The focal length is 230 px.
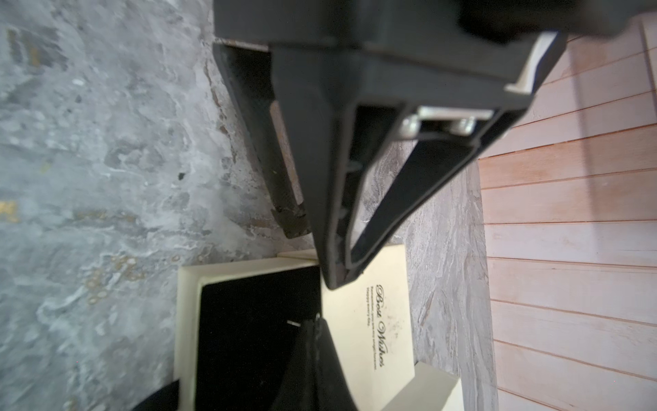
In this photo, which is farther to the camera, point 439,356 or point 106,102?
point 439,356

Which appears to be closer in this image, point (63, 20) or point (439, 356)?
point (63, 20)

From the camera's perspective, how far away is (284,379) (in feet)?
0.21

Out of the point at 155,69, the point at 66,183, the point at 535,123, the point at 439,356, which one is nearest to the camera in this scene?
the point at 66,183

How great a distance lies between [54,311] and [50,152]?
0.05 metres

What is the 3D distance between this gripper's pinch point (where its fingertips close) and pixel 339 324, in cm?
1.5

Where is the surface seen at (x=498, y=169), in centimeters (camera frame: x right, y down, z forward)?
(38.1, -6.4, 47.6)

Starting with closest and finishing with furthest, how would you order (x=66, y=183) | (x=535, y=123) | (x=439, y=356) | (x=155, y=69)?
(x=66, y=183), (x=155, y=69), (x=439, y=356), (x=535, y=123)

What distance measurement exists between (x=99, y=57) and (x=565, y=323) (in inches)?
24.66

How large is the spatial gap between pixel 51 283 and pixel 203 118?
0.256 ft

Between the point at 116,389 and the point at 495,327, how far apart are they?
574mm

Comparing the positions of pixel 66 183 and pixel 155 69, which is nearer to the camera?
pixel 66 183

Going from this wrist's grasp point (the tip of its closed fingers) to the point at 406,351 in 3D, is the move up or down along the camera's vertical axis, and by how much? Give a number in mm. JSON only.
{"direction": "down", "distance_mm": 34}

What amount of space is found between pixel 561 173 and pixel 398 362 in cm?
50.5

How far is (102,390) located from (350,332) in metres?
0.09

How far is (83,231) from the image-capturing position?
78 millimetres

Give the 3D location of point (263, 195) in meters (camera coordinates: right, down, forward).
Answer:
(-0.029, -0.004, 0.126)

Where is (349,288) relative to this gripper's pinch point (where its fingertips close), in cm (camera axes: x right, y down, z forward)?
(1.6, -1.1, 1.8)

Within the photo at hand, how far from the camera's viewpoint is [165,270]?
0.306 ft

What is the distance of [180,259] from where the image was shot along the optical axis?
0.10m

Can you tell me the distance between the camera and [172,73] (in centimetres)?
10.2

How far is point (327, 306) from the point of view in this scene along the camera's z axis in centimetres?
10.2

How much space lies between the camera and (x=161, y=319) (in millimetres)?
90

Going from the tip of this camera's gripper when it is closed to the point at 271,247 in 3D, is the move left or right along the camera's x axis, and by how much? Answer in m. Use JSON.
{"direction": "left", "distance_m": 0.025}

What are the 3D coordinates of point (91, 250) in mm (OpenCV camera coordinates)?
(-77, 15, 79)

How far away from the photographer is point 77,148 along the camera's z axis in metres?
0.08

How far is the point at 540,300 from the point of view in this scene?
15.94 inches
